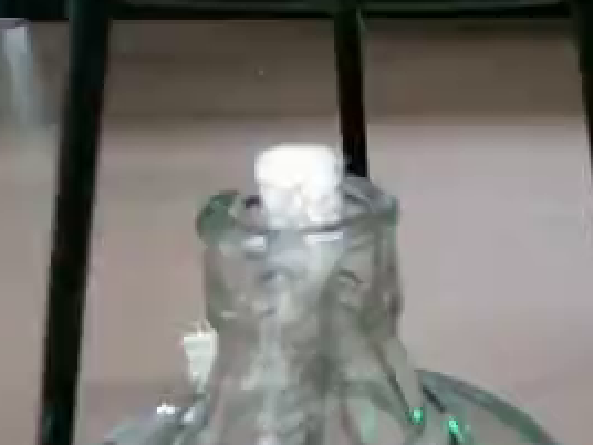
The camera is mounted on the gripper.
The actual distance between the surface at (432,432) and the surface at (284,408) is close to two centimetres.
The estimated depth of the surface at (578,142) from the camera is fifty-six centimetres.
In the real scene, the surface at (578,142) and the surface at (558,266) are separated by twenty-three centimetres, point to point.
Checking the surface at (284,408) against the surface at (268,116), the farther from the camera turns out to be the surface at (268,116).
